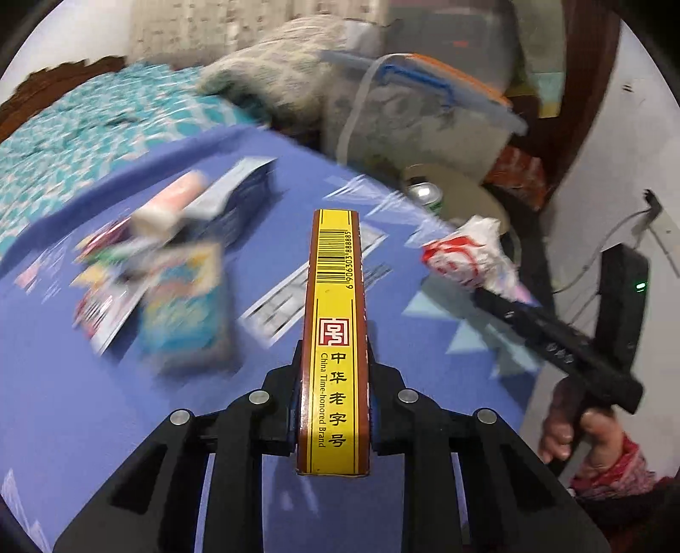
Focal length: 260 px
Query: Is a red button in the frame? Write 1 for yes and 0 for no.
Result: 0
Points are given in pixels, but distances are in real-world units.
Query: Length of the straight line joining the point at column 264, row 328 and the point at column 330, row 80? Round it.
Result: about 57 cm
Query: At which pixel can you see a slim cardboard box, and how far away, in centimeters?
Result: column 336, row 323, 10 cm
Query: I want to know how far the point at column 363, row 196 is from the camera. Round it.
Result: about 33 cm
